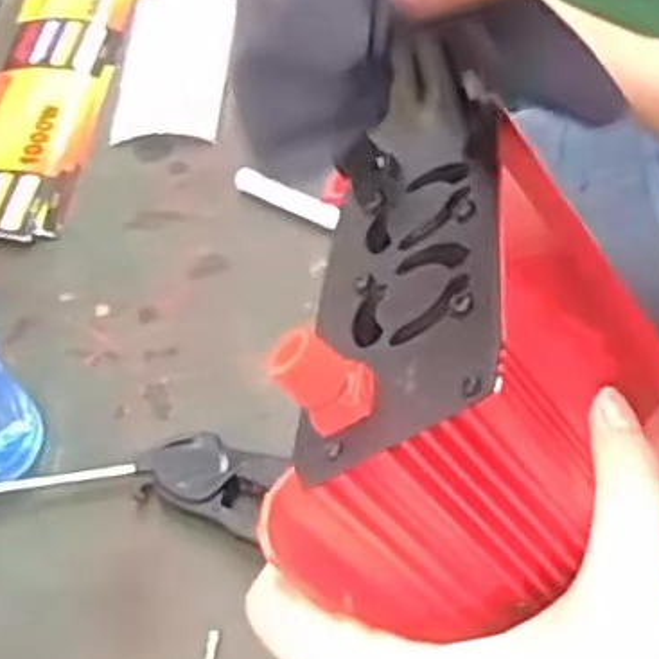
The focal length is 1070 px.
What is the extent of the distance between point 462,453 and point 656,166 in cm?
75.1

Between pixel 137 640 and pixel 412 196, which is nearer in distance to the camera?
pixel 412 196

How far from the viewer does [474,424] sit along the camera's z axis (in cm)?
23.5

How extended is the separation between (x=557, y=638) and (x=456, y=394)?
2.43 inches

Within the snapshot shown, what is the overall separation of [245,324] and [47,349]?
12.5 centimetres

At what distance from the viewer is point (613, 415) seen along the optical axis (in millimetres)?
257

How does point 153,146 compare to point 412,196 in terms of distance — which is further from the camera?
point 153,146

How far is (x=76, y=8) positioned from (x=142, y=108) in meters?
0.120

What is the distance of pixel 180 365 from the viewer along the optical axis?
0.693 meters

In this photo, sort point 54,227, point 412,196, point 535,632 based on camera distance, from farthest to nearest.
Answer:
point 54,227
point 412,196
point 535,632

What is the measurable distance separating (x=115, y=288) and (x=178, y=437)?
13.3 centimetres

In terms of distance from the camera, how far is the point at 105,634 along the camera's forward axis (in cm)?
58.8

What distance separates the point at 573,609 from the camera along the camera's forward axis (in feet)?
0.785

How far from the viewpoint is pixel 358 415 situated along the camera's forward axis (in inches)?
9.96

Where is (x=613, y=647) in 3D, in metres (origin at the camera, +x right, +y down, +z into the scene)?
(0.064, 0.073, 0.234)

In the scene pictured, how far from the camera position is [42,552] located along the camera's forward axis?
2.037 feet

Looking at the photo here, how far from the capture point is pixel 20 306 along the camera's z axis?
739mm

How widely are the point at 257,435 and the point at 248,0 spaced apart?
0.426 metres

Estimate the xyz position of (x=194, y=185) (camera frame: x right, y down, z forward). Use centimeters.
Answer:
(-9.2, -9.9, 78.7)

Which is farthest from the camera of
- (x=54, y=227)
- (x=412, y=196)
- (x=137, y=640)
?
(x=54, y=227)

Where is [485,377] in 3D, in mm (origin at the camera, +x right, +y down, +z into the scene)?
(34, 11, 232)

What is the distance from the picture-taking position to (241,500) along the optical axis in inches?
24.43
